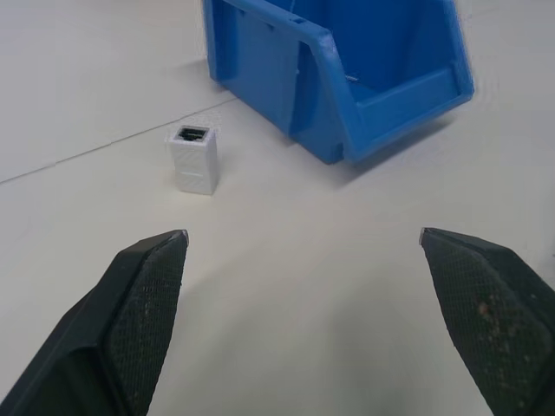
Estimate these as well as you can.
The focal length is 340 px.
> What's the biggest dimension of the coupler? No need to be exact.
around 38 millimetres
> what depth is the coupler at
No need to be exact.
around 177 millimetres
> How wide is the coupler where the fingers would close on it? No need to be exact.
around 23 millimetres
